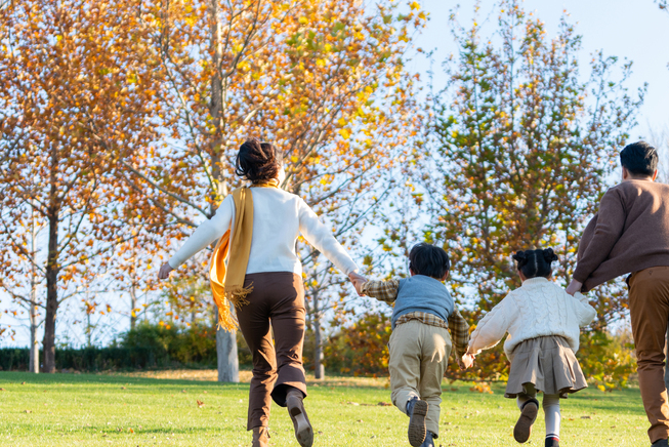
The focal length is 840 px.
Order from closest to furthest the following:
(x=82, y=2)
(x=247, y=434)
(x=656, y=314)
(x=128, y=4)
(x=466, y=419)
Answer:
(x=656, y=314) → (x=247, y=434) → (x=466, y=419) → (x=128, y=4) → (x=82, y=2)

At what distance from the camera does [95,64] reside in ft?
56.3

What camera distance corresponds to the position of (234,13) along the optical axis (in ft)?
58.0

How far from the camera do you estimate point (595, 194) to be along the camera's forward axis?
18.0m

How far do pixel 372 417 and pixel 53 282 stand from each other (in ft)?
50.4

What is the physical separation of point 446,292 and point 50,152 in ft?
57.4

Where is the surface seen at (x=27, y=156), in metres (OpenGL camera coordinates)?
(-7.74, 1.71, -21.80)

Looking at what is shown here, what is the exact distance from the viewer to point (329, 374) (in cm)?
3268

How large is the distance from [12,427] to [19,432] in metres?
0.48

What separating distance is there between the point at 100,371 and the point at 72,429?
20609mm

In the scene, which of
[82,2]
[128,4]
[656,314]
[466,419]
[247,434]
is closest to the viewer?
[656,314]

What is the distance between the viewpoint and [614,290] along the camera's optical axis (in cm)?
1790

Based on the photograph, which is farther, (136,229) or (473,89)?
(136,229)

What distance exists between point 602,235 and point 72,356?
2786cm

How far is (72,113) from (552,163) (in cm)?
1020

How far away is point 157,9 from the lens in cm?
1659

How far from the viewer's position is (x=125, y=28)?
1702 cm

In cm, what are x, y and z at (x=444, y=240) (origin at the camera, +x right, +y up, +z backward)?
(240, -37, -1815)

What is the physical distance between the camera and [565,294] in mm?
6273

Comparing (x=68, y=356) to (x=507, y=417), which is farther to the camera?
(x=68, y=356)

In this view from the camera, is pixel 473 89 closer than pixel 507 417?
No

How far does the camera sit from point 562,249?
17800mm

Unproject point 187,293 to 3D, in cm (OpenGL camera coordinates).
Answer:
(-367, -176, -2153)
